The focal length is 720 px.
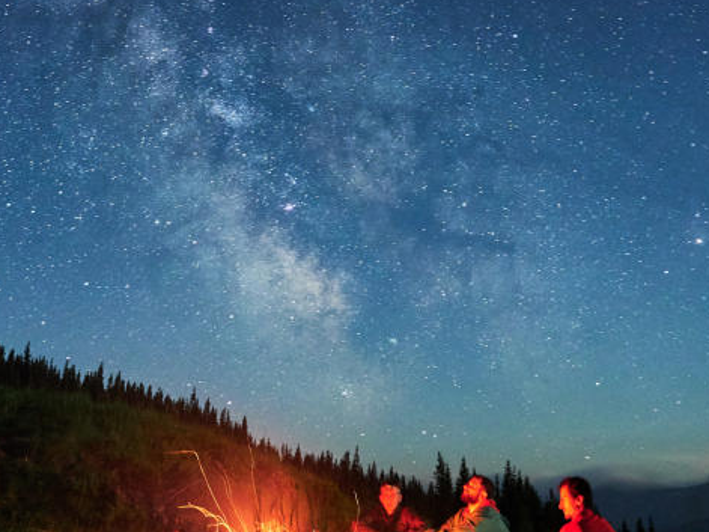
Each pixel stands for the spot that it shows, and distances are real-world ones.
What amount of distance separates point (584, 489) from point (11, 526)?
13.9m

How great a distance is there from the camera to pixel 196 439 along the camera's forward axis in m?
31.7

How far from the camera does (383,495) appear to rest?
1284cm

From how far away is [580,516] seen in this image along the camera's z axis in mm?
9446

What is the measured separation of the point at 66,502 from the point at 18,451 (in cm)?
331

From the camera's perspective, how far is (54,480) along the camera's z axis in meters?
22.4

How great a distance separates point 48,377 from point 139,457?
3593 centimetres

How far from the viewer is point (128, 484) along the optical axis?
2395 cm

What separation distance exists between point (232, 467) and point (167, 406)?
24318mm

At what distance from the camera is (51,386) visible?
54914 mm

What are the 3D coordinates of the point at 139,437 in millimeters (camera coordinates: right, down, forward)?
(-8264, 6484, 27544)

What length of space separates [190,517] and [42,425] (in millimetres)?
6940

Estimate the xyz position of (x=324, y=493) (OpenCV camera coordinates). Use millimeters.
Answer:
(-1804, 11806, 39529)

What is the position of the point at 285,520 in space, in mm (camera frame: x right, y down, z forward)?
(-885, 3035, 9064)

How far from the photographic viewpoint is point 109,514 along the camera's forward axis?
71.1 feet

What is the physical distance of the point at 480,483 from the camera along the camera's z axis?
9890 mm

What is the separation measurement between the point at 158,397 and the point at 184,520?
3948 cm

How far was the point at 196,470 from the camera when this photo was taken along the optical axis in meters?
28.0
